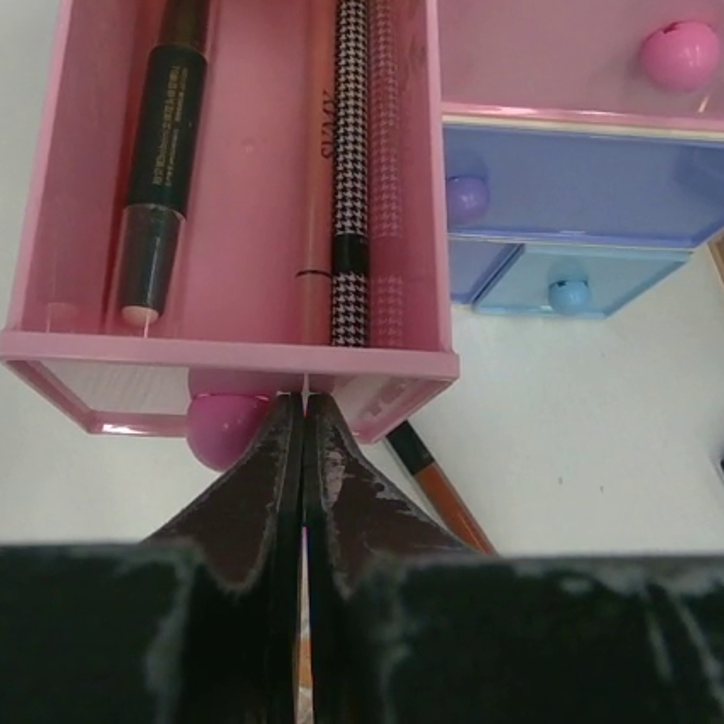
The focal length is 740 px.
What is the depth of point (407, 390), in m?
0.128
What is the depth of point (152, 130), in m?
0.165
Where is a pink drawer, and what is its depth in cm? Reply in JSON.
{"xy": [121, 379], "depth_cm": 12.5}
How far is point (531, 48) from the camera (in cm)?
19.9
